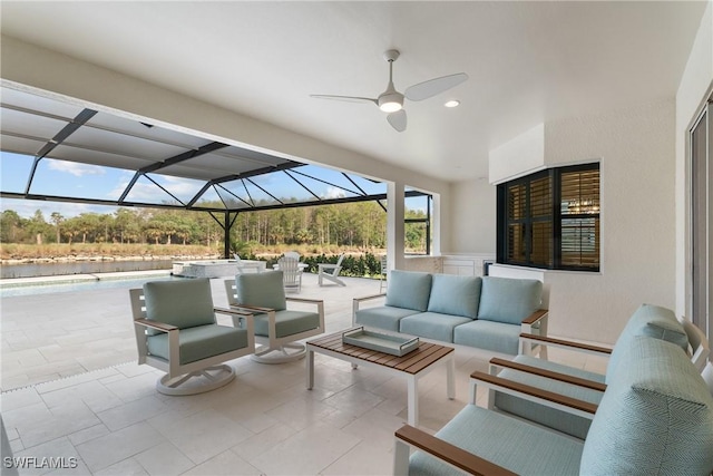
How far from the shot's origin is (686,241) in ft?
10.3

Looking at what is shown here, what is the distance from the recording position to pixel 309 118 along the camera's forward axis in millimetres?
4121

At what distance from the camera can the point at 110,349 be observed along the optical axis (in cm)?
385

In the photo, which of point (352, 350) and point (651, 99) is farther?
point (651, 99)

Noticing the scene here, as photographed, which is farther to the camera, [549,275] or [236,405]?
[549,275]

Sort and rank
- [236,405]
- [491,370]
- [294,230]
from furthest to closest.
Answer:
1. [294,230]
2. [236,405]
3. [491,370]

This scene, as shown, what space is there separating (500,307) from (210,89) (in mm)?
3664

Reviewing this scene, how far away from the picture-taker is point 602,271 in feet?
12.9

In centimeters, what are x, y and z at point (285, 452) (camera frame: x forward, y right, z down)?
(204, -43, 131)

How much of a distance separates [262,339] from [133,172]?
7.99 metres

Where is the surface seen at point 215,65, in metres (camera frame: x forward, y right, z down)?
(2.86, -1.21, -1.48)

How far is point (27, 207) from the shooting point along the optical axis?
8727 millimetres

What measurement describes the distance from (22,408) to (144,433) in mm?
1156

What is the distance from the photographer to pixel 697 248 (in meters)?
2.89

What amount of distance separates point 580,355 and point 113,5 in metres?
5.09

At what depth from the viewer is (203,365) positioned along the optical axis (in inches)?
108

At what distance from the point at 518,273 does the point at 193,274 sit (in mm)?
9788

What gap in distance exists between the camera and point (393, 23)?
89.7 inches

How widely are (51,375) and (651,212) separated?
634cm

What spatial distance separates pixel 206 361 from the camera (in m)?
2.79

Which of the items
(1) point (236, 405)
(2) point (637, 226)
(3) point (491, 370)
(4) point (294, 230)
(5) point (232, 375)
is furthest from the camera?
(4) point (294, 230)

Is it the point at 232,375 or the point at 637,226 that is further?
the point at 637,226

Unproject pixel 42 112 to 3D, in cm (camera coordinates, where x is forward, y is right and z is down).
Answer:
(440, -414, -166)
